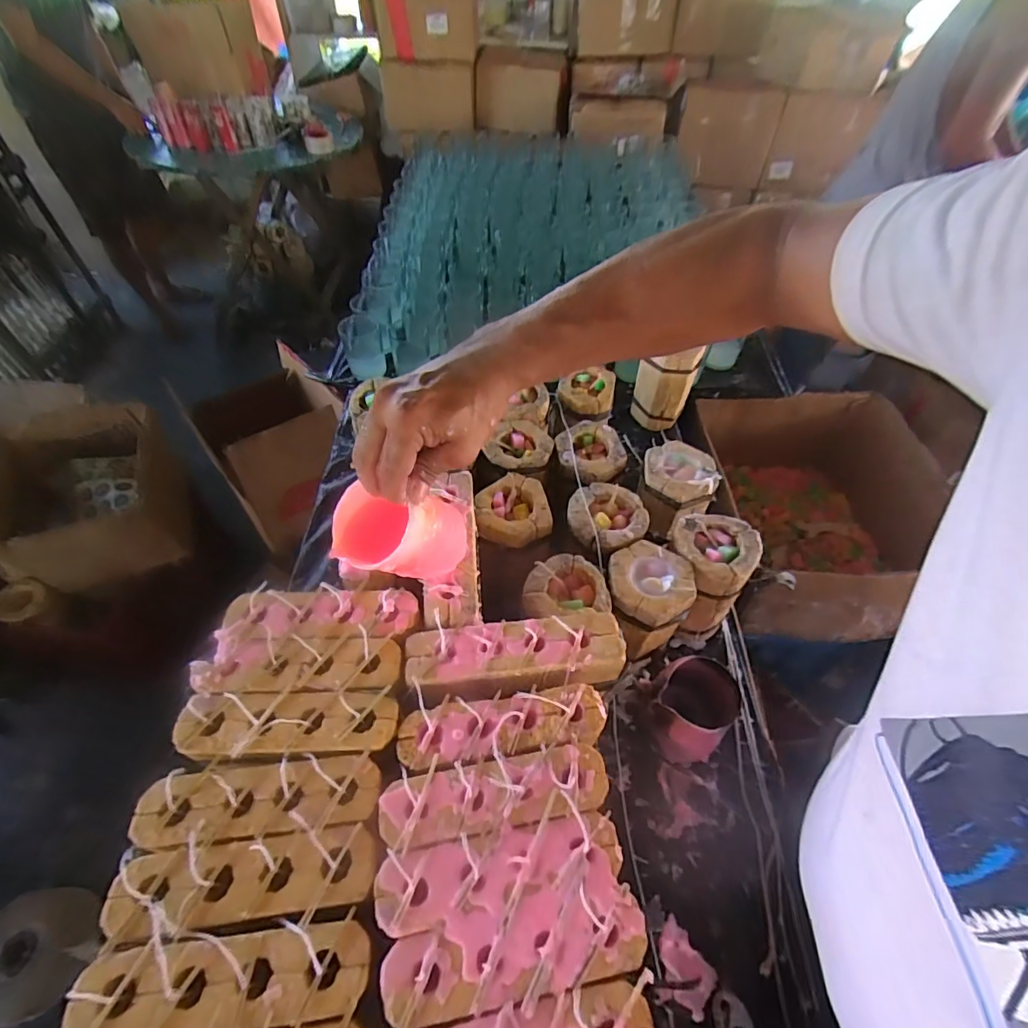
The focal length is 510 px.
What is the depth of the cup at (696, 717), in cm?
56.5
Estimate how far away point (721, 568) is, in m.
0.590
